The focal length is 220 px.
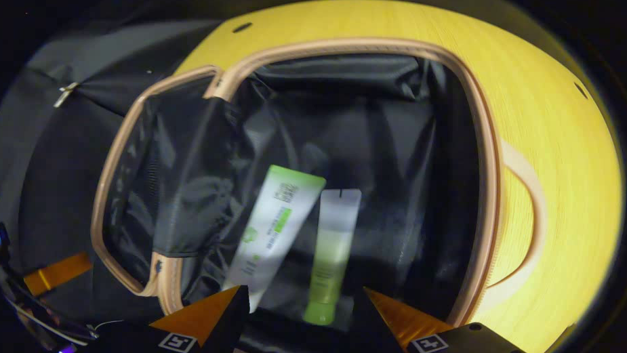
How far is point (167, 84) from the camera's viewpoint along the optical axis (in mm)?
274

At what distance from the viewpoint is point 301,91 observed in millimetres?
235

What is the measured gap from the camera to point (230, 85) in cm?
20.0

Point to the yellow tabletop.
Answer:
(567, 156)

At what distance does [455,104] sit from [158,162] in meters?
0.338

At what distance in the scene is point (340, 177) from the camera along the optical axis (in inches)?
8.12

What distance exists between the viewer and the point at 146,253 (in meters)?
0.207

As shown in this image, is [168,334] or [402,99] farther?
[402,99]

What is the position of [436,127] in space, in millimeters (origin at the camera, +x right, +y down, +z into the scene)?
(115, -55, 176)

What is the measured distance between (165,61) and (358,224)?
571 millimetres

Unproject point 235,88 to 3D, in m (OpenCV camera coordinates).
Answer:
(-0.081, -0.111, 0.206)

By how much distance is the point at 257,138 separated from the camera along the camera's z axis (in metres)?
0.240

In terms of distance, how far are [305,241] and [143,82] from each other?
0.572 meters

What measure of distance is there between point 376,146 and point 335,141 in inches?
1.66

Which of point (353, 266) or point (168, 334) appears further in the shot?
point (353, 266)

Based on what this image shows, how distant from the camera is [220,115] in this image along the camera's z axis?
0.197 meters

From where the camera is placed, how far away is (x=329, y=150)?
0.218 metres

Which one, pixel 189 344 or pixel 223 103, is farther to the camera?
pixel 223 103
